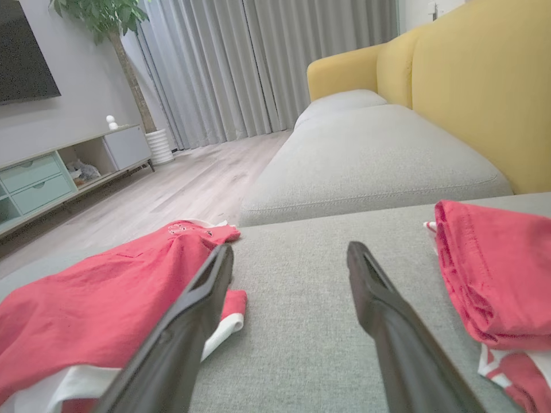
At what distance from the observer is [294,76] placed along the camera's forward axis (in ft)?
10.995

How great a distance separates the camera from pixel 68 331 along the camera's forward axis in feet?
0.619

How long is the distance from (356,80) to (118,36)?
7.742ft

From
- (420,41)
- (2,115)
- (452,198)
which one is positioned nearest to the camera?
(452,198)

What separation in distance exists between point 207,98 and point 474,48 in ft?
11.122

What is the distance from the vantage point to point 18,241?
1917mm

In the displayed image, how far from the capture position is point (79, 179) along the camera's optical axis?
7.690 feet

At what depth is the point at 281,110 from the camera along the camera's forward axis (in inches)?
138.64

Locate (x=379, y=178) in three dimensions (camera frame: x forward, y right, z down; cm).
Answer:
(55.6, 20.5, -5.6)

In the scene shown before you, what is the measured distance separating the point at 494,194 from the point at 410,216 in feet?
0.867

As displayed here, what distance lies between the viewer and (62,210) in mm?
2384

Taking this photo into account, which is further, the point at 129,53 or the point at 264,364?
the point at 129,53

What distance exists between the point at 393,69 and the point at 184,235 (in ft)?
5.737

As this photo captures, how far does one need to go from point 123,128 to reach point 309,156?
246.4cm

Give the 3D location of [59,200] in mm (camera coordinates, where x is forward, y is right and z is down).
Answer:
(2012, -1505, -41)

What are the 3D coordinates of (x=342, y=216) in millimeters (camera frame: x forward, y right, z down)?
(402, 96, 15)

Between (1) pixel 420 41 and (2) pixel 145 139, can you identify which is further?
(2) pixel 145 139

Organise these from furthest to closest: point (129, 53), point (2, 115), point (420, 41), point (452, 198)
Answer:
point (129, 53) > point (2, 115) > point (420, 41) > point (452, 198)

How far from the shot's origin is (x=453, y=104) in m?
0.823

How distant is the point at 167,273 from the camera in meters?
0.254

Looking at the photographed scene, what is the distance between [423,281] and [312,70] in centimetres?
269.8

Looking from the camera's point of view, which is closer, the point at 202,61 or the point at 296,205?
the point at 296,205

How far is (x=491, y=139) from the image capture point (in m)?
0.599
